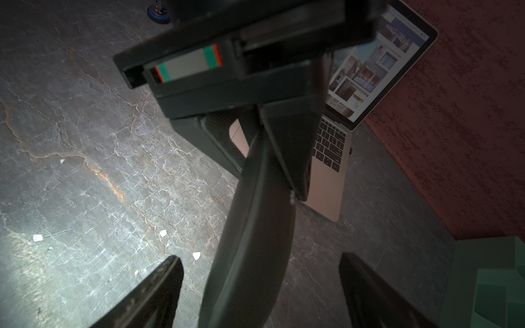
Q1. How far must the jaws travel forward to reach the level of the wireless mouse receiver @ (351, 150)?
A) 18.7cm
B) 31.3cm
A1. B

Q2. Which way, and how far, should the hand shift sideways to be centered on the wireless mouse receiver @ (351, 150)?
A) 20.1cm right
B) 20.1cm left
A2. A

